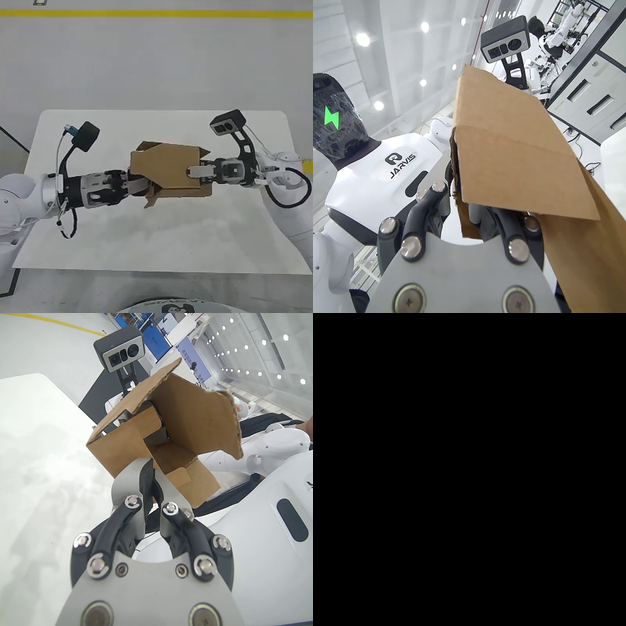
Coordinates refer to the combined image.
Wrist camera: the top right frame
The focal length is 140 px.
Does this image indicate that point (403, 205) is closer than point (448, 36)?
Yes

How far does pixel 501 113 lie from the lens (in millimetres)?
97

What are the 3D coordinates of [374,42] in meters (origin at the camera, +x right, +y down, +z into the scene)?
(-1.970, -2.341, 2.685)

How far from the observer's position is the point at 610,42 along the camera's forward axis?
482 mm

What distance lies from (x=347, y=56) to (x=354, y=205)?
3.54 meters

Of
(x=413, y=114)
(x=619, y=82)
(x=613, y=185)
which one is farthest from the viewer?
(x=413, y=114)

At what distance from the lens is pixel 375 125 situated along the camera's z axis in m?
3.72

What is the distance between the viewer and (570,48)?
146.7 centimetres

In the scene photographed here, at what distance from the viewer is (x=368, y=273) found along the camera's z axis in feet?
11.01

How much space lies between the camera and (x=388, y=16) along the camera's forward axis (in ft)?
8.60

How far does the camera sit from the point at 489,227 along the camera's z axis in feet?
0.26

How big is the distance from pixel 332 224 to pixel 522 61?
492mm

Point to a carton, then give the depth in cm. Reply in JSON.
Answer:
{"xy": [510, 160], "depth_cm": 7.8}

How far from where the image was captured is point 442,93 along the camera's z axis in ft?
17.12

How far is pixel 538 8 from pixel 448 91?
418.4 centimetres

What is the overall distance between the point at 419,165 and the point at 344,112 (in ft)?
0.83

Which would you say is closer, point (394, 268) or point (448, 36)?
point (394, 268)

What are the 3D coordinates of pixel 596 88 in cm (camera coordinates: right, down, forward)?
(59.4, -31.4, 61.7)
